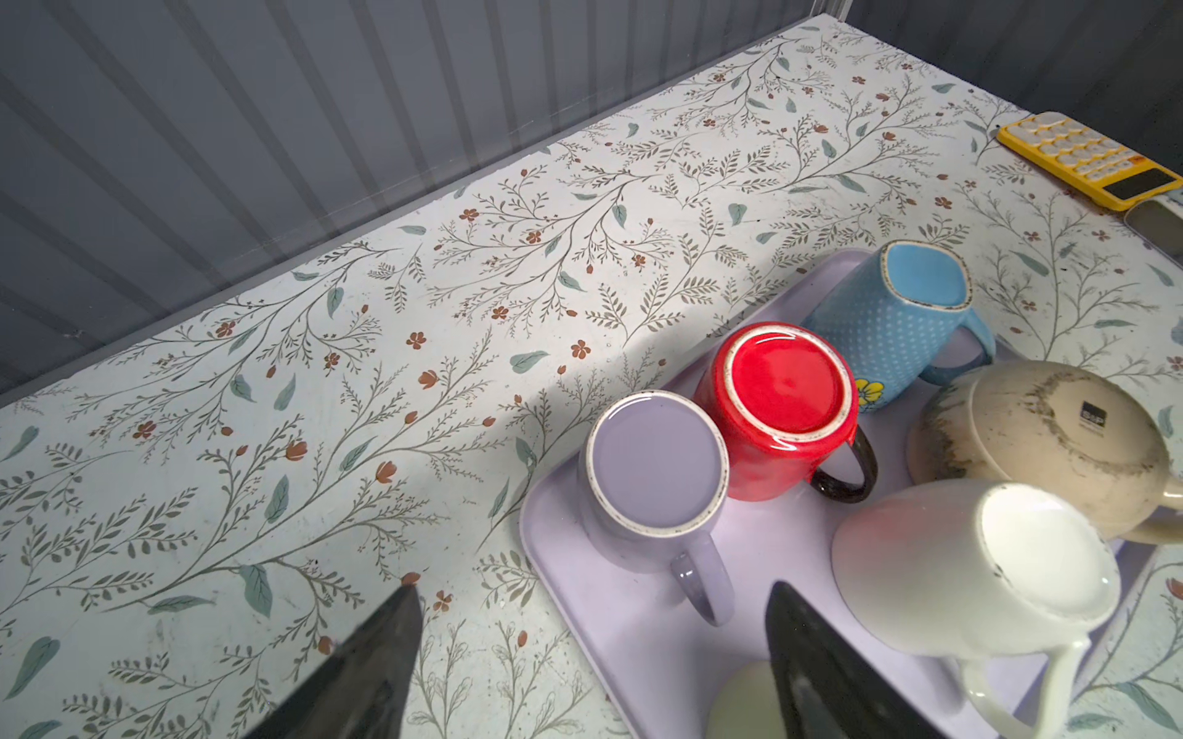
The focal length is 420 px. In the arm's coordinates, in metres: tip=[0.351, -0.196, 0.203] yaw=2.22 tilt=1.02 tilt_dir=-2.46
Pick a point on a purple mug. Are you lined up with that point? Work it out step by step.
Purple mug: at (656, 473)
Going straight down, the gripper lands at: (606, 631)
Offset right in the image ~ 0.029 m
Offset up in the image ~ 0.062 m
Image right, in the arm's axes = (cos(yaw), sin(yaw)) = (cos(2.22), sin(2.22)) = (-0.605, 0.797)
Image up, in the arm's axes = (-sin(yaw), cos(yaw)) = (-0.797, -0.605)
Move = offset right * image right + offset up * image up = 0.029 * (-0.605, 0.797) + 0.062 * (-0.797, -0.605) = (-0.067, -0.014) m
Goal = tip + move = (0.351, -0.196) + (-0.067, -0.014) = (0.284, -0.210) m
Distance to move = sqrt((-0.067)**2 + (-0.014)**2) = 0.068 m
Lined up (within 0.02 m)? 0.068 >= 0.02, so no
